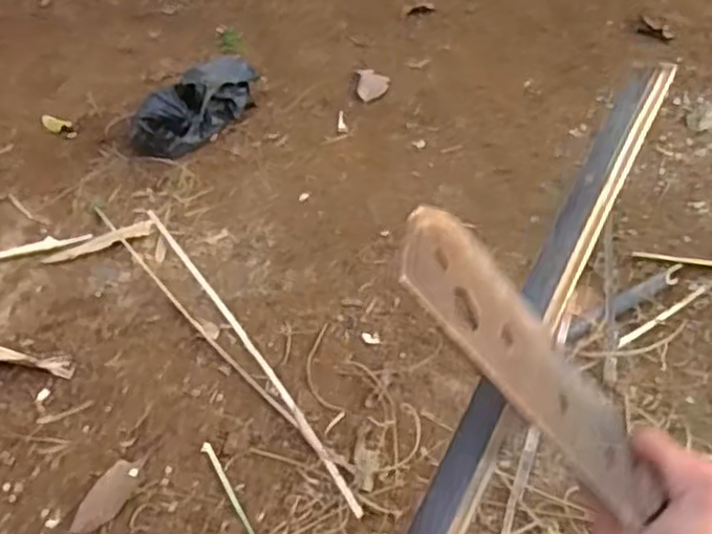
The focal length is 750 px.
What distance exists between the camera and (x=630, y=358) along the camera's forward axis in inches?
45.06

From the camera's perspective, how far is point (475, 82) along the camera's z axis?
1.698 m

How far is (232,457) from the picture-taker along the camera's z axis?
1047 mm

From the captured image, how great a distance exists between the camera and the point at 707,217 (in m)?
1.376

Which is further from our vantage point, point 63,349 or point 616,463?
point 63,349

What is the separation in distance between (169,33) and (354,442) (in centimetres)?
126.0

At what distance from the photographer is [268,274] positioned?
51.08 inches

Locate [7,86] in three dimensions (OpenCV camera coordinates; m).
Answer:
(-0.780, -0.405, 1.718)

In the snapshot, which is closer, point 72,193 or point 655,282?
point 655,282

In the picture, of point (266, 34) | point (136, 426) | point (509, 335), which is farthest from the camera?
point (266, 34)

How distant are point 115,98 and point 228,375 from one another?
2.866 feet

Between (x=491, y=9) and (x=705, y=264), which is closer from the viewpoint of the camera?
(x=705, y=264)

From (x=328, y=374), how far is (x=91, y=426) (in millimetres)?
349

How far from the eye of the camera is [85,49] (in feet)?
6.077

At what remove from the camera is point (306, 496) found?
39.22 inches

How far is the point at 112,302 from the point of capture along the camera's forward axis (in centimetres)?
127.1

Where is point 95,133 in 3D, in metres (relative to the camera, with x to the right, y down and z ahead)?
(-0.540, -0.277, 1.586)

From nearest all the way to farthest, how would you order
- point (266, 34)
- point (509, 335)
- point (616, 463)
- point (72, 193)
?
point (509, 335) < point (616, 463) < point (72, 193) < point (266, 34)

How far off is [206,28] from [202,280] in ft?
2.862

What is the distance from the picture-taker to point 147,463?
1.047 m

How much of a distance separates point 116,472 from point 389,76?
3.533ft

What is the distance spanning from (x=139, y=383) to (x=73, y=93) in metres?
0.867

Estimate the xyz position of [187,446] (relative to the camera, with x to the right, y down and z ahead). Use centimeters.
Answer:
(-23.5, 25.0, 106.3)
